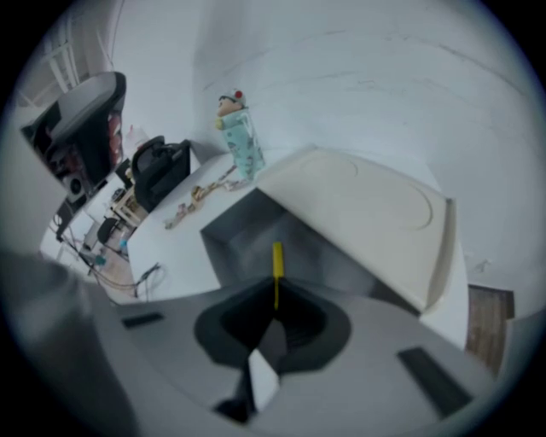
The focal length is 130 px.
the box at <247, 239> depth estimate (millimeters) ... 209
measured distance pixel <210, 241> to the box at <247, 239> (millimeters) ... 60
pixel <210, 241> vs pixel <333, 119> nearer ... pixel <210, 241>
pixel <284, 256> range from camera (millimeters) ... 177
